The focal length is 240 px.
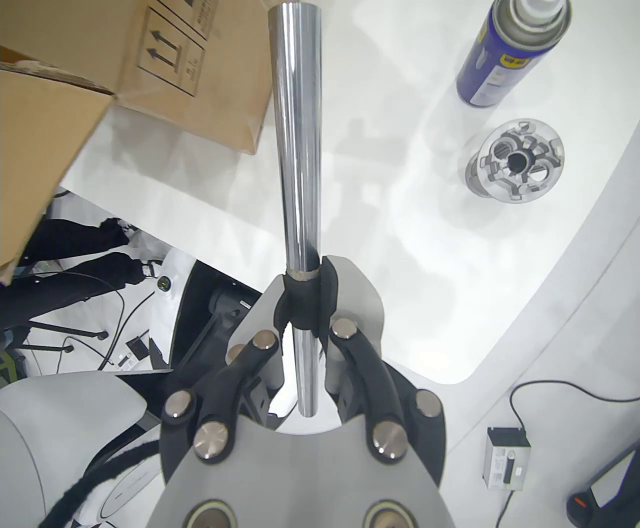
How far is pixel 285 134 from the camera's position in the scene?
8.5cm

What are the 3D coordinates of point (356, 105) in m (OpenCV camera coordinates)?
(0.048, -0.166, 0.235)

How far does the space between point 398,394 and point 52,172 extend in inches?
7.89

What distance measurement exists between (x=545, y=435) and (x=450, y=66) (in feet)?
3.93

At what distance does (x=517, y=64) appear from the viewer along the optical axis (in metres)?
0.13

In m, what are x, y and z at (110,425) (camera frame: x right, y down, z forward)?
(-0.292, 0.230, 0.348)

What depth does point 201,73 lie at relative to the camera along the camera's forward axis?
0.539 feet

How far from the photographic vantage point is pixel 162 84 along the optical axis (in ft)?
0.47

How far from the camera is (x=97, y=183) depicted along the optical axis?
0.37 meters

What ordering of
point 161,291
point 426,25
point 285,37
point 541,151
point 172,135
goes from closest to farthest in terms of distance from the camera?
point 285,37
point 541,151
point 426,25
point 172,135
point 161,291

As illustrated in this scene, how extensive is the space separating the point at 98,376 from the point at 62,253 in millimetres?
663

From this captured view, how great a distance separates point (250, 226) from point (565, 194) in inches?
12.88

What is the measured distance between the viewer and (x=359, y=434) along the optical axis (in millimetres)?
59

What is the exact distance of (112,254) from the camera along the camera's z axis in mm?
925

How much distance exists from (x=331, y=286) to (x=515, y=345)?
964 millimetres

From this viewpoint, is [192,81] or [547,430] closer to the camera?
[192,81]

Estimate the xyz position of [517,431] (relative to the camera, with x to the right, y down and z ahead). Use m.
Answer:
(0.745, 0.571, 0.802)

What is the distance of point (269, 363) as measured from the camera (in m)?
0.08

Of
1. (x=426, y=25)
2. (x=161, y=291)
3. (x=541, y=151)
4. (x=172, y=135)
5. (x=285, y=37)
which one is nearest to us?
(x=285, y=37)

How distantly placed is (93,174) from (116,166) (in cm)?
5.7

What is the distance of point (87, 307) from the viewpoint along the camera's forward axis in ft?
4.56

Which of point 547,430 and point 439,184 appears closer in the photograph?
point 439,184

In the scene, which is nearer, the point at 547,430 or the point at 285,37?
the point at 285,37
